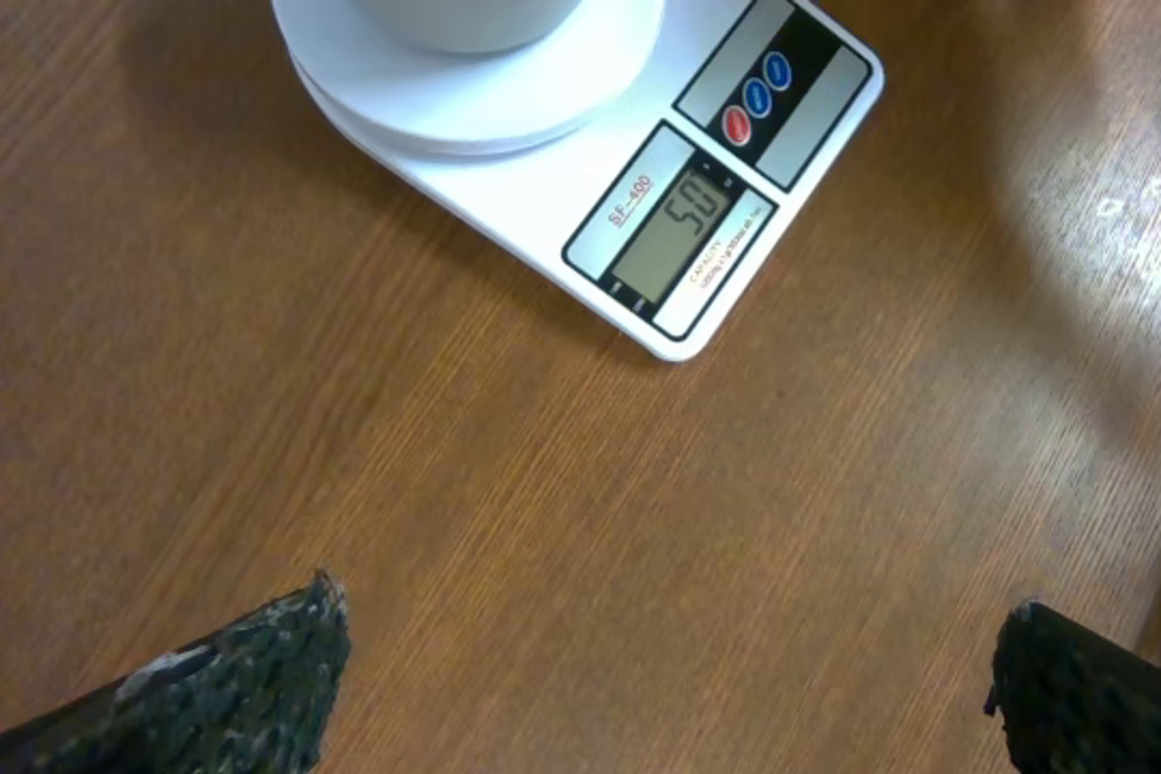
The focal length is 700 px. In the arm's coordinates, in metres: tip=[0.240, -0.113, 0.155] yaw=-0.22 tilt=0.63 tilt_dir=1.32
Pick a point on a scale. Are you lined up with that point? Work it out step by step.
Scale: at (626, 142)
Going straight down, the gripper lands at: (667, 557)
Error right in the picture ≈ -0.018 m
Error up in the picture ≈ 0.153 m
Picture right, in the arm's axes = (cos(yaw), sin(yaw)) = (cos(-0.22), sin(-0.22)) = (0.976, -0.218)
Picture up, in the arm's axes = (-sin(yaw), cos(yaw)) = (0.218, 0.976)
Move = error right * picture right + error up * picture up = -0.018 * (0.976, -0.218) + 0.153 * (0.218, 0.976) = (0.016, 0.153) m
New position = tip + move = (0.240, -0.113) + (0.016, 0.153) = (0.256, 0.040) m
Distance to move = sqrt(0.016^2 + 0.153^2) = 0.154 m
Lined up (within 0.02 m)? 0.154 >= 0.02, so no
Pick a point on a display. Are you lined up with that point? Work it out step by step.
Display: at (684, 218)
Going straight down, the gripper lands at: (667, 557)
Error right in the picture ≈ 0.005 m
Error up in the picture ≈ 0.126 m
Picture right, in the arm's axes = (cos(yaw), sin(yaw)) = (cos(-0.22), sin(-0.22)) = (0.976, -0.218)
Picture up, in the arm's axes = (-sin(yaw), cos(yaw)) = (0.218, 0.976)
Move = error right * picture right + error up * picture up = 0.005 * (0.976, -0.218) + 0.126 * (0.218, 0.976) = (0.032, 0.122) m
New position = tip + move = (0.240, -0.113) + (0.032, 0.122) = (0.272, 0.009) m
Distance to move = sqrt(0.032^2 + 0.122^2) = 0.126 m
Lined up (within 0.02 m)? 0.126 >= 0.02, so no
